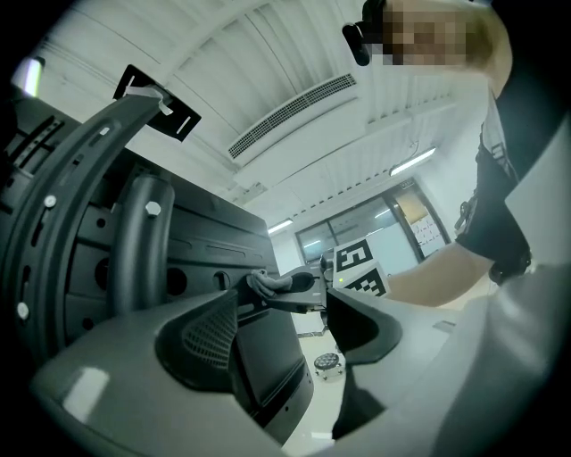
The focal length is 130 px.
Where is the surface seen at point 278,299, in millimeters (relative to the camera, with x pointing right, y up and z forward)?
(-9, -117, 196)

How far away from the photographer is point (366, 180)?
2.89m

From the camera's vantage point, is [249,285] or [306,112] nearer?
[249,285]

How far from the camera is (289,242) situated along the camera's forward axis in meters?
3.71

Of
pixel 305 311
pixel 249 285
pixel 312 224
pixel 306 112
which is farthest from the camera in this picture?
pixel 312 224

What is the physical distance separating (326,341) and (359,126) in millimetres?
3605

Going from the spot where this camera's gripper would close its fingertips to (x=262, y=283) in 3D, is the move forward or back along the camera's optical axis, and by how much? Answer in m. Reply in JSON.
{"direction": "forward", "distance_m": 0.093}

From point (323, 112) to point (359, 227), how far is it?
2.89 meters

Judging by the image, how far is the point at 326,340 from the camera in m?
2.21

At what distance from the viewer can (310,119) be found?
3.550 feet

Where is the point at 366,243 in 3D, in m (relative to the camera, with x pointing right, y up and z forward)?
(0.119, -0.026, 0.179)

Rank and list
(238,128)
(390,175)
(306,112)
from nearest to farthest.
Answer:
1. (306,112)
2. (238,128)
3. (390,175)

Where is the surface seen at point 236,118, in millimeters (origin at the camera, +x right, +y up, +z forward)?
(-485, 1095, 1125)

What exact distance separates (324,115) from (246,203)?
1734 millimetres

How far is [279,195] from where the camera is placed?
259.1 centimetres

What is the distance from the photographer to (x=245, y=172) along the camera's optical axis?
144.8 cm

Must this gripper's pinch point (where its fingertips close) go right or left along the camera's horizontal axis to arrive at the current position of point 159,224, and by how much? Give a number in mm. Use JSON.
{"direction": "left", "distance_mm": 115}

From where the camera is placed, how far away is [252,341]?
0.791 feet

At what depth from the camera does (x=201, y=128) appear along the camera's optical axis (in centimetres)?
108.0

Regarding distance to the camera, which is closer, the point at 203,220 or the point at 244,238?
the point at 203,220

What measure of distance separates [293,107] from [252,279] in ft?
4.45

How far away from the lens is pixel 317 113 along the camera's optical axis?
3.402 feet

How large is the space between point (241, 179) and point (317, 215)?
2.41m

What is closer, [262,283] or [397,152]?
[262,283]

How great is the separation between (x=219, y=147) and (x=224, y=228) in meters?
1.48

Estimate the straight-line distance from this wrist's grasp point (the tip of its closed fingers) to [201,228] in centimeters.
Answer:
26.6

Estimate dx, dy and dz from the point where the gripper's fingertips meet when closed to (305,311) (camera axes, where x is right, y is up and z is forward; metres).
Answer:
(0.025, -0.079, 0.077)
